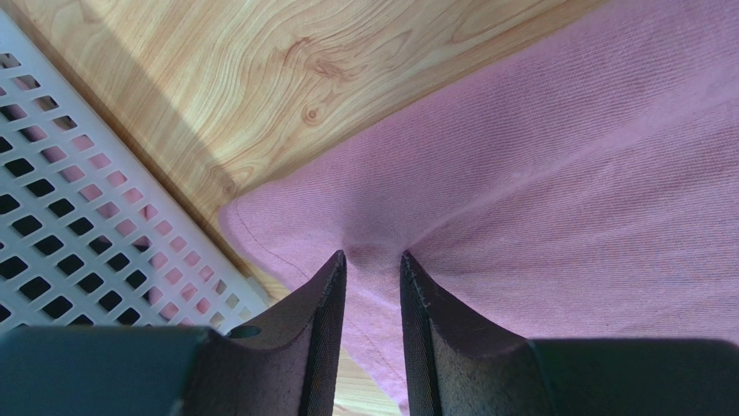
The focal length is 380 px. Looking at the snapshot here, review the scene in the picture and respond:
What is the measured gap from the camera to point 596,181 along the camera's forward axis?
95mm

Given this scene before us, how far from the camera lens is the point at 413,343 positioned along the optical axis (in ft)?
0.31

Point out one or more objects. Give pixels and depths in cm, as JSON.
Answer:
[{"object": "white basket", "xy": [69, 234], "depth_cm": 15.2}]

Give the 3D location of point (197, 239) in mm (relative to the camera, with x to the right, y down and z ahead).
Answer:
(-94, 15, 199)

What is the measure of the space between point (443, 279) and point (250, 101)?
0.10 metres

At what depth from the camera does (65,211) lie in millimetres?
154

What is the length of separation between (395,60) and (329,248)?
8.2 centimetres

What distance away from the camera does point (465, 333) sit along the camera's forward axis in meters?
0.07

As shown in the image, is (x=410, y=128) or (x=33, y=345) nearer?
(x=33, y=345)

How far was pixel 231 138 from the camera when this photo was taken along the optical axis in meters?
0.16

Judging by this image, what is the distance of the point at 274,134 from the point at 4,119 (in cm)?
11.2

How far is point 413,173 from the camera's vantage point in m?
0.12

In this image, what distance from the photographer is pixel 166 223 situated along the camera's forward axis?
187 millimetres

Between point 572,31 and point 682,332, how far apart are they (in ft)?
0.31

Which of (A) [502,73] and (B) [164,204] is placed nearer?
(A) [502,73]

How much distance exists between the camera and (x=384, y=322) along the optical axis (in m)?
0.18

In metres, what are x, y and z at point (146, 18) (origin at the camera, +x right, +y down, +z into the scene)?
(-0.085, -0.072, 0.138)

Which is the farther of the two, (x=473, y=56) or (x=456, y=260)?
(x=456, y=260)
